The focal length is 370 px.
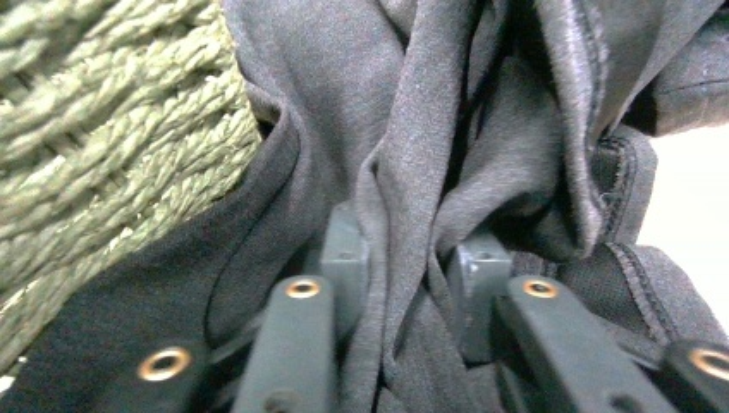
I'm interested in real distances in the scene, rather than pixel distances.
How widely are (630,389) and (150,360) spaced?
69mm

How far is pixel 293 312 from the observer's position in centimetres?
6.7

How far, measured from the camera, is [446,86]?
3.45 inches

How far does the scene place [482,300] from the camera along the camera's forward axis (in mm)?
79

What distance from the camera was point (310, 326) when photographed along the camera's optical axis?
6.3 centimetres

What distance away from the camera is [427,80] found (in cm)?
8.7

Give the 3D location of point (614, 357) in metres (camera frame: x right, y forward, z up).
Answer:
(0.037, 0.054, -0.022)

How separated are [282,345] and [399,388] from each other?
37 millimetres

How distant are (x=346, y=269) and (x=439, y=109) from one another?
0.140ft

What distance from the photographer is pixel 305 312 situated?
6.7cm

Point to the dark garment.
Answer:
(480, 129)

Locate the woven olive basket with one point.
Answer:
(104, 155)

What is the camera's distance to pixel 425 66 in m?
0.088

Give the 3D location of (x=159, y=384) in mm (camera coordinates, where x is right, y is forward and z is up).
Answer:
(-30, 54, -26)

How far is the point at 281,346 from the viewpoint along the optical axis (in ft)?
0.191
